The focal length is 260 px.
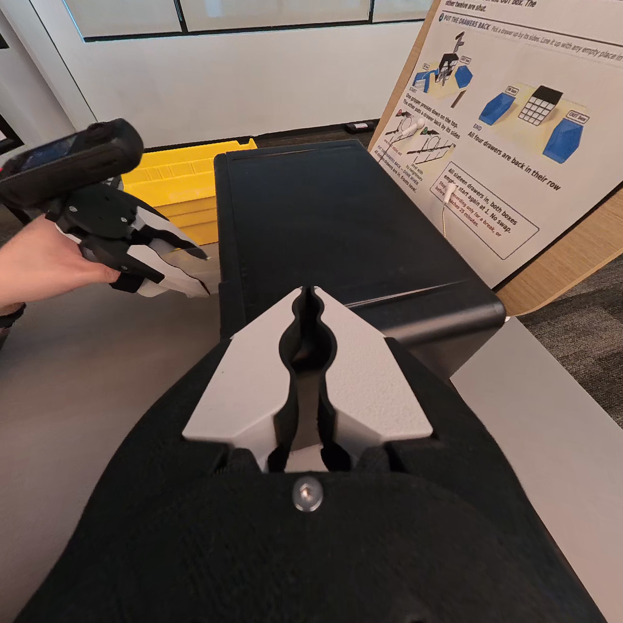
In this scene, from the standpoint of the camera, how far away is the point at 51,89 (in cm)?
189.7

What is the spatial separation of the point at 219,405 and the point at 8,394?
466 mm

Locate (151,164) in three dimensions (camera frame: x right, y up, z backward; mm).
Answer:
(-340, 311, -554)

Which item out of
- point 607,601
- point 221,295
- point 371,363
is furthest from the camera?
point 607,601

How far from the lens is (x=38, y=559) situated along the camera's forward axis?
24.5cm

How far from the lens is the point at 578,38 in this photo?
18.9cm

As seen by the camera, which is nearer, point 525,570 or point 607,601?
point 525,570

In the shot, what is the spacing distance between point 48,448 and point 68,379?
86 mm

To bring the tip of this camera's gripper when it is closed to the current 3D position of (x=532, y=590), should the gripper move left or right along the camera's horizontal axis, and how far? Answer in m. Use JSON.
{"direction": "right", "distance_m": 0.035}

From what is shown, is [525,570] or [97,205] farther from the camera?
[97,205]

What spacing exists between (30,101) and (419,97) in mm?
2898

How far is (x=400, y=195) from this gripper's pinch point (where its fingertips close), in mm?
135

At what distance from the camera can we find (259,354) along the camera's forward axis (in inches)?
3.50

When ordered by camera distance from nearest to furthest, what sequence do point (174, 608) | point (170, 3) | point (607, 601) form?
1. point (174, 608)
2. point (607, 601)
3. point (170, 3)

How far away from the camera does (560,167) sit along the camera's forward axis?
0.656 ft

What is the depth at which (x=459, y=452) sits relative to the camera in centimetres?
6.1

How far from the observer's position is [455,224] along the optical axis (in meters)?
0.28

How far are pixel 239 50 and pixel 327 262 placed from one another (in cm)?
291.1

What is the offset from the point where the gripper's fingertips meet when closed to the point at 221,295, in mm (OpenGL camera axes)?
(-53, -4, -5)

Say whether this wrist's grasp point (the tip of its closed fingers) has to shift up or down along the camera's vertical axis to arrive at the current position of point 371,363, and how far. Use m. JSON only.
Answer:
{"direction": "down", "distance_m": 0.030}

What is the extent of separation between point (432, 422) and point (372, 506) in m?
0.03

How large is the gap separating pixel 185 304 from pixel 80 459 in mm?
230

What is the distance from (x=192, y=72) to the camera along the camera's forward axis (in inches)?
83.78

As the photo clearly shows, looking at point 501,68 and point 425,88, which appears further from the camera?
point 425,88

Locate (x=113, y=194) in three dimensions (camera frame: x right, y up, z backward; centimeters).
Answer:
(-20.4, 12.1, -26.9)

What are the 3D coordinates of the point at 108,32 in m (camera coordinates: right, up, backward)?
(-1.463, 2.010, -1.881)

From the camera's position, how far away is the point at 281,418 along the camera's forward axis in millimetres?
71
